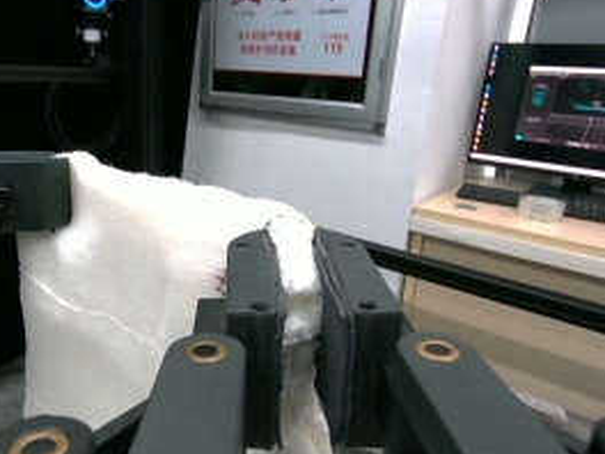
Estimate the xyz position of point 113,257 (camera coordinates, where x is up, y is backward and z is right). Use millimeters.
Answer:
(-10, -152, -60)

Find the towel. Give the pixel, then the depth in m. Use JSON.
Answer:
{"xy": [127, 299], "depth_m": 0.150}

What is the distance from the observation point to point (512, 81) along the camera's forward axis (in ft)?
4.947

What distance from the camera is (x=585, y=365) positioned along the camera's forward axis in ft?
3.937

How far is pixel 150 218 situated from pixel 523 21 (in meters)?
1.808

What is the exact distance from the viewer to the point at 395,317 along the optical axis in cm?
8.0

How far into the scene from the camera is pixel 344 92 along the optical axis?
4.319ft

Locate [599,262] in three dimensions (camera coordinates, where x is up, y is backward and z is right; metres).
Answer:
(-0.075, -1.097, 0.608)

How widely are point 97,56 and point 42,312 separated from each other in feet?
4.355

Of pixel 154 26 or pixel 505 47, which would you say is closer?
pixel 154 26

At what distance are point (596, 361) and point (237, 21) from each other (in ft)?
4.139

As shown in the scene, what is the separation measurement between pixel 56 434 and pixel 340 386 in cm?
4.5

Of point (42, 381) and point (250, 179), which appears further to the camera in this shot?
point (250, 179)

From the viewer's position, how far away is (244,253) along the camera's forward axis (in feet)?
0.322

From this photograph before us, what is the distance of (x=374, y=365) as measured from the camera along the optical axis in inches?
3.18

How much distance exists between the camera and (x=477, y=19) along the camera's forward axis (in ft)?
4.502

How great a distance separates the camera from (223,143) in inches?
61.88

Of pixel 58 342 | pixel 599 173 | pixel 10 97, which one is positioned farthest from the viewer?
pixel 599 173
